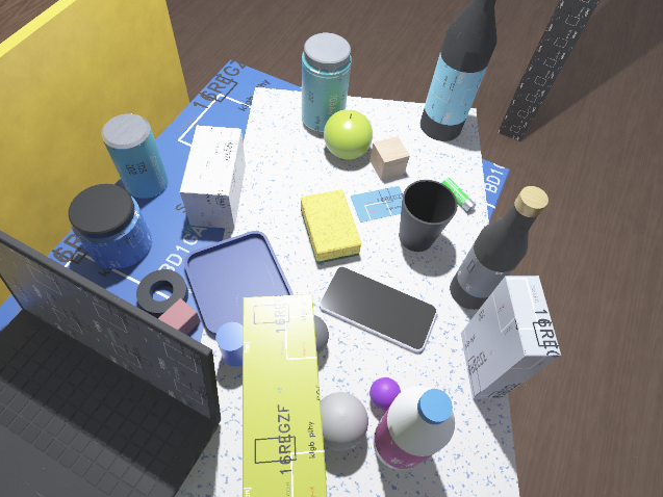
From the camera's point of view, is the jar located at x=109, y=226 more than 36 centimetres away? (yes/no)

yes

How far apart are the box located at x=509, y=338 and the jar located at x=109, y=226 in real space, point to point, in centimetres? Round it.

Just about 51 centimetres.

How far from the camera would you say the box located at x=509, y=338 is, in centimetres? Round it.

The depth is 54 centimetres.

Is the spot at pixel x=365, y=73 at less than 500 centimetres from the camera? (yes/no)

yes

